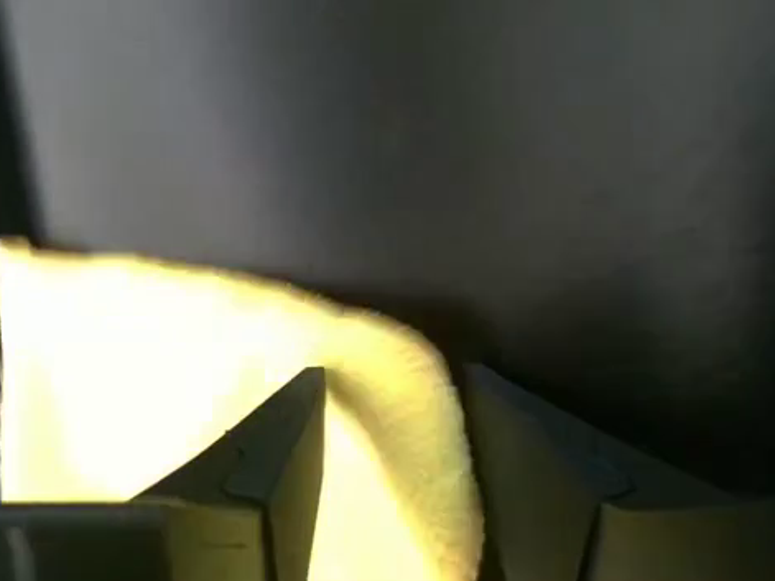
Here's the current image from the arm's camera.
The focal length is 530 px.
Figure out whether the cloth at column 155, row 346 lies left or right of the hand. Left
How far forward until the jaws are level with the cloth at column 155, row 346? ~2.2 inches
